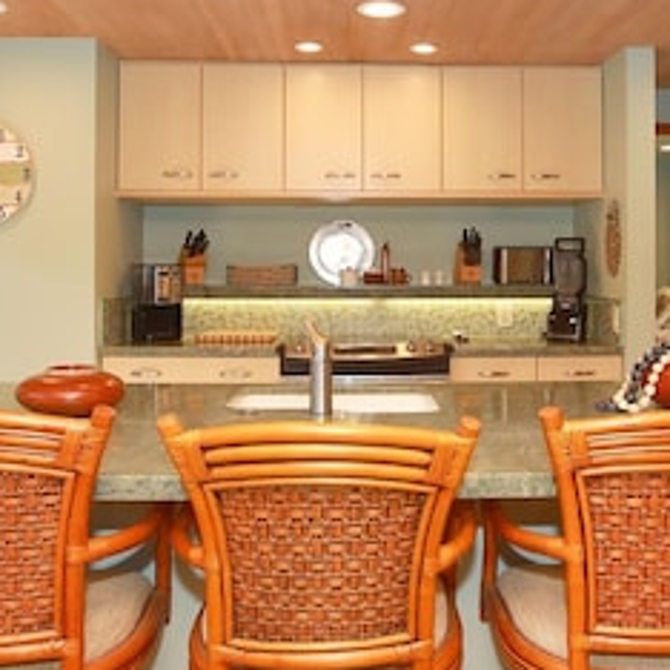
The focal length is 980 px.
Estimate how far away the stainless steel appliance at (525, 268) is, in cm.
501.6
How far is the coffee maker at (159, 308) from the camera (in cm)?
473.0
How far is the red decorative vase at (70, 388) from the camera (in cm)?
195.9
